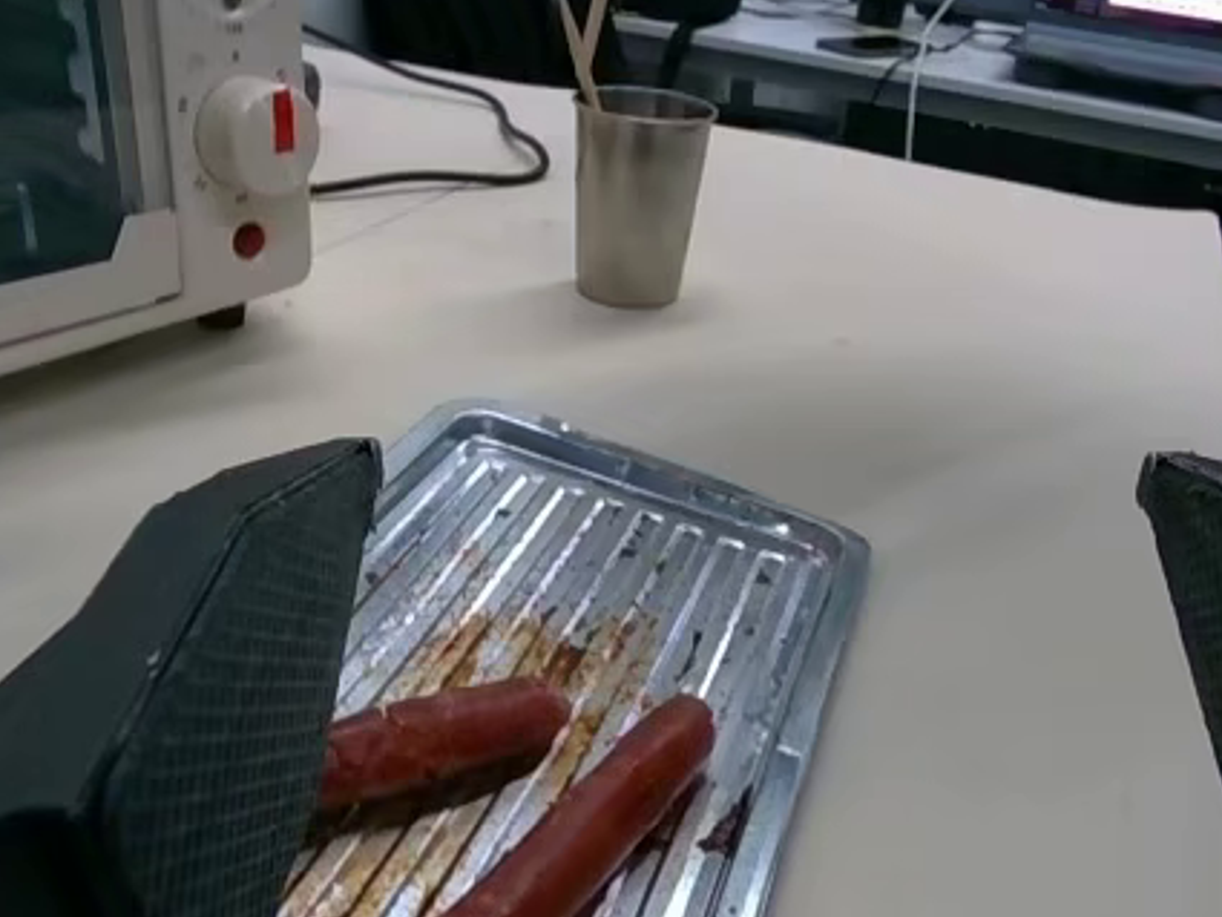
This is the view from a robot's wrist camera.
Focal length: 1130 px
**On the screen, which way vertically is the cup from the silver tray at (x=533, y=547)? Up or down?**
up

**width of the cup more than 4 in? (yes/no)**
no

